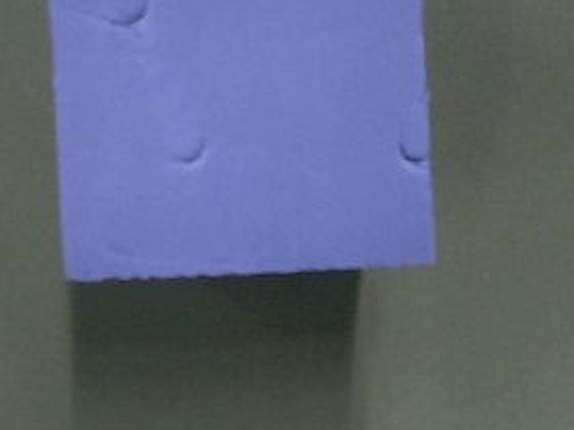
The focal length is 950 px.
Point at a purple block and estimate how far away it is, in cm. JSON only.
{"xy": [244, 99], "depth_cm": 15.1}
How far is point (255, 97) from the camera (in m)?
0.15
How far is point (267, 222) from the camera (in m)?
0.15
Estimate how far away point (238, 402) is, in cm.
21.4
